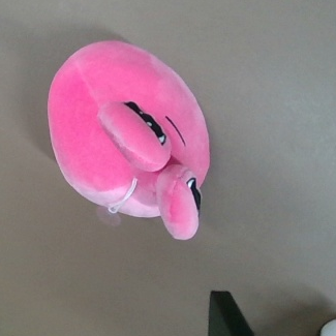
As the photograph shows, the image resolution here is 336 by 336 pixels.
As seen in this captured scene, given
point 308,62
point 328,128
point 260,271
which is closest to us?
point 308,62

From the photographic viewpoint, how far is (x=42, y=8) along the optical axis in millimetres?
402

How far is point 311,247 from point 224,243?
0.369 ft

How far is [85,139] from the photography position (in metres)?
0.332

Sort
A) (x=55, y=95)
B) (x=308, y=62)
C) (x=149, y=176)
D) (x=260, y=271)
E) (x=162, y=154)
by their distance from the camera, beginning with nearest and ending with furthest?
(x=162, y=154) < (x=149, y=176) < (x=55, y=95) < (x=308, y=62) < (x=260, y=271)

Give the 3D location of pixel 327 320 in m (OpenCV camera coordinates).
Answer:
(0.217, 0.209, 0.583)

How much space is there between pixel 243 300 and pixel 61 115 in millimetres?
365

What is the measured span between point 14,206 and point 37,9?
0.757ft

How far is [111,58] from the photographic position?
347 millimetres

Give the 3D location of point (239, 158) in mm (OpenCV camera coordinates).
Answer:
(82, -11, 486)

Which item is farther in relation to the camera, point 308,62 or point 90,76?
point 308,62

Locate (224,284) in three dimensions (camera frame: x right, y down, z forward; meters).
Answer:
(0.072, 0.155, 0.546)

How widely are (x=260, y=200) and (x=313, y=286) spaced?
15.2 centimetres

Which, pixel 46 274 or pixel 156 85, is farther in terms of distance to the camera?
pixel 46 274

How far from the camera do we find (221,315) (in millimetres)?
135

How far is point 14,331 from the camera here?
1.766 feet

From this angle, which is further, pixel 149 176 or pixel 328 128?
pixel 328 128

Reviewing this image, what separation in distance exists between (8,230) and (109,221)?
5.01 inches

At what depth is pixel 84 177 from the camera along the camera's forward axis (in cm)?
35.2

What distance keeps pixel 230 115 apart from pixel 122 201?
7.10 inches

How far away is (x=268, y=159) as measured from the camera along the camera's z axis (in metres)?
0.491

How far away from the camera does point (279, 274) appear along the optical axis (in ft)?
1.801

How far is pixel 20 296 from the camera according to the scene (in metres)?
0.520
